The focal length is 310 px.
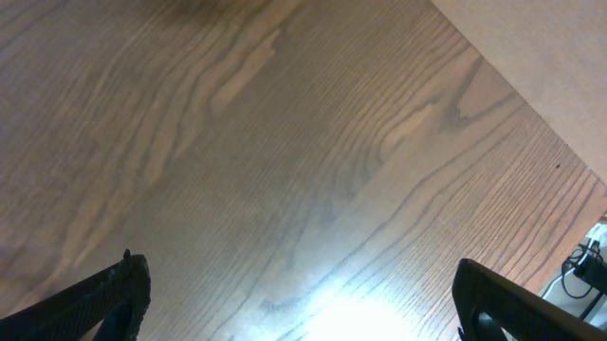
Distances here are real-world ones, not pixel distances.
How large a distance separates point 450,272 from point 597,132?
0.262 metres

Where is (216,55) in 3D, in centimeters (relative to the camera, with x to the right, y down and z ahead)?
(-9.4, -12.7, 34.3)

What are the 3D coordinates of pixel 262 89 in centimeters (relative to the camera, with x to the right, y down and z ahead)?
(-4.4, -9.1, 34.9)

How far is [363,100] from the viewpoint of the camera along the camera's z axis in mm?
364

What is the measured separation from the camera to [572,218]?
1.317ft

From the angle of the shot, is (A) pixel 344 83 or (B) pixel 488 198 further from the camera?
(B) pixel 488 198

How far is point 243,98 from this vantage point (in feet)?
1.138

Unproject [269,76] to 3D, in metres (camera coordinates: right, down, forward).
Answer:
(-0.035, -0.106, 0.350)

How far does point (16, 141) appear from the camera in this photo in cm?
31.9

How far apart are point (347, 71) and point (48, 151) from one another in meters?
0.338

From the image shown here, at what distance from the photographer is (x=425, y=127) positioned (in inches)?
14.72

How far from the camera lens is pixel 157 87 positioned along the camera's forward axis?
0.335 metres

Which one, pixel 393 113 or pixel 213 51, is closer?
pixel 213 51

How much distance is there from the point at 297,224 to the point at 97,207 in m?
0.218

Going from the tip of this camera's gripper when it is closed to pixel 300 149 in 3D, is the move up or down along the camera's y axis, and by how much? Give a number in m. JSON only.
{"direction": "up", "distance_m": 0.058}

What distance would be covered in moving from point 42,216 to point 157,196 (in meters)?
0.120

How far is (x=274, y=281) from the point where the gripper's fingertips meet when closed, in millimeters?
277

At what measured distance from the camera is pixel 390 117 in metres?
0.368

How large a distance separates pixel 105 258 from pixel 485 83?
0.490 m

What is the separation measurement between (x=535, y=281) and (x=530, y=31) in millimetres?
321

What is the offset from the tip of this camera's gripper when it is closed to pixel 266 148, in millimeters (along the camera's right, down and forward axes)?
(-38, -59, 256)

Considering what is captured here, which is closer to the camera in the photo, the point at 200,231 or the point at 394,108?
the point at 200,231

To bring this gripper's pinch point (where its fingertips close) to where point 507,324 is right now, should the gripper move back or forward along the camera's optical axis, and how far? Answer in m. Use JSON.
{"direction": "back", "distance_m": 0.023}

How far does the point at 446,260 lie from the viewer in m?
0.380

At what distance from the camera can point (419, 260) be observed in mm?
375
